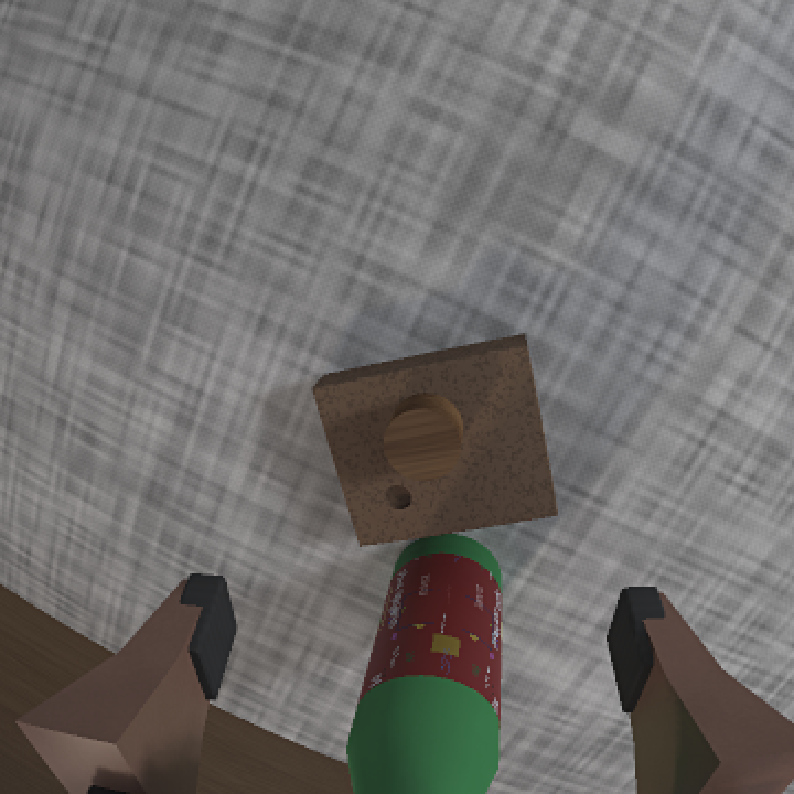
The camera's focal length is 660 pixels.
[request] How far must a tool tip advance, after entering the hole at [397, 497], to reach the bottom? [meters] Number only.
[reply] 0.003
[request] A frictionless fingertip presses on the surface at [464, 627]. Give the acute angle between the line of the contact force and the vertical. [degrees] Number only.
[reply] 90
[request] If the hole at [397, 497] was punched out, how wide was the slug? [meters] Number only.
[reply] 0.010
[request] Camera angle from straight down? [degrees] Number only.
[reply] 20
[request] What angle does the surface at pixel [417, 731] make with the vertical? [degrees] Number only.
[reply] 18
